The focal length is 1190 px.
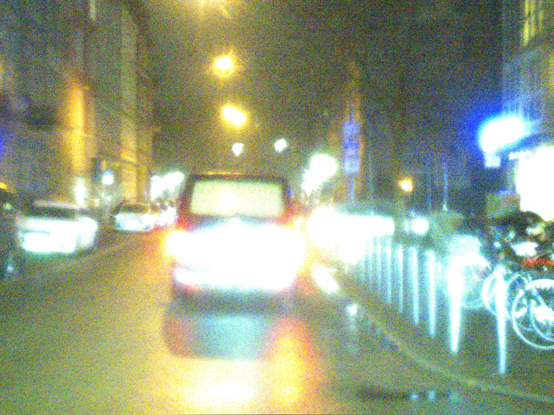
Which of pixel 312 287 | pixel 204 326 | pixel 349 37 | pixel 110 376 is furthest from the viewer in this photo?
pixel 349 37

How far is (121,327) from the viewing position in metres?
14.3

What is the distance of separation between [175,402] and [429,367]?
2.94m

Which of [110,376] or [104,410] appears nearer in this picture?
[104,410]

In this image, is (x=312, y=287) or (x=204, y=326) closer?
(x=204, y=326)

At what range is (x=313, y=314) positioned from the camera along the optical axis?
1615cm

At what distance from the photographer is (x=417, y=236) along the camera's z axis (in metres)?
31.5

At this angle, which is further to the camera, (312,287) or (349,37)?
(349,37)

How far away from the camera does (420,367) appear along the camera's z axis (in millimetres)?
11116

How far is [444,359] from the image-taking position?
11681 mm

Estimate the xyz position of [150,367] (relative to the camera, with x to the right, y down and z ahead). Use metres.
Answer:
(-1.16, 1.46, 10.88)

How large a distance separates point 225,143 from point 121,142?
183 feet

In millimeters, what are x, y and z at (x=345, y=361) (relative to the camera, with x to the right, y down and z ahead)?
(658, 1487, 11494)

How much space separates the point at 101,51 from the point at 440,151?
23.1 m

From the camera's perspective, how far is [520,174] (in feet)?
158

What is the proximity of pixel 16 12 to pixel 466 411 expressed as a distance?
130 feet

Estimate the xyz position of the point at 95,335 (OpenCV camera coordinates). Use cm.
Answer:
(-207, 144, 1347)

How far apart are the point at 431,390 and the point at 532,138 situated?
3393cm

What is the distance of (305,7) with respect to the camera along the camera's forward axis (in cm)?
3257

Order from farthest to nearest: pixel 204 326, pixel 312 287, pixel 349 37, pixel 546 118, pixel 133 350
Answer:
1. pixel 546 118
2. pixel 349 37
3. pixel 312 287
4. pixel 204 326
5. pixel 133 350

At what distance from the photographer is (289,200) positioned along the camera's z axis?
16.5 metres

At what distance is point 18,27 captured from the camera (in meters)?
45.8

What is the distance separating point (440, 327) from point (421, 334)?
0.36 metres
